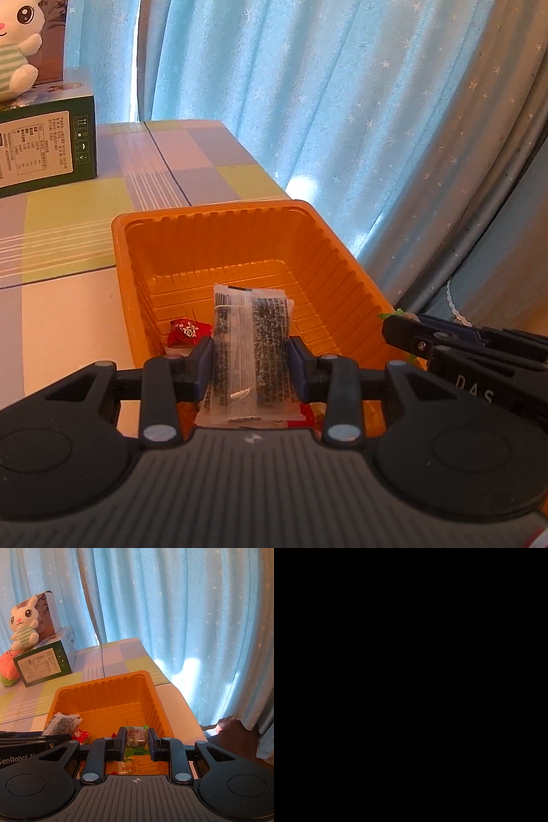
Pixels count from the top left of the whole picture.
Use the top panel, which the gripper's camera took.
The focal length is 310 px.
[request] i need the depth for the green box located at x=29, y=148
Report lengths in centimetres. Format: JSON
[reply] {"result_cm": 29.3}
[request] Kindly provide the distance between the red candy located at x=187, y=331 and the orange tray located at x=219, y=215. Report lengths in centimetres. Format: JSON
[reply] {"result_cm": 11.8}
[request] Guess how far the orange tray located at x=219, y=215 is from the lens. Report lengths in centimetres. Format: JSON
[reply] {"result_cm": 30.1}
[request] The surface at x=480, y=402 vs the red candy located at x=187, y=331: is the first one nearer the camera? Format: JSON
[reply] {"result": true}
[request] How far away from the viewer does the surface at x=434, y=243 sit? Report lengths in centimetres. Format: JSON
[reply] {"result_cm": 109.0}
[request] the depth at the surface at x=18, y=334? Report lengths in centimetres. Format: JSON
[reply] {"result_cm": 21.2}
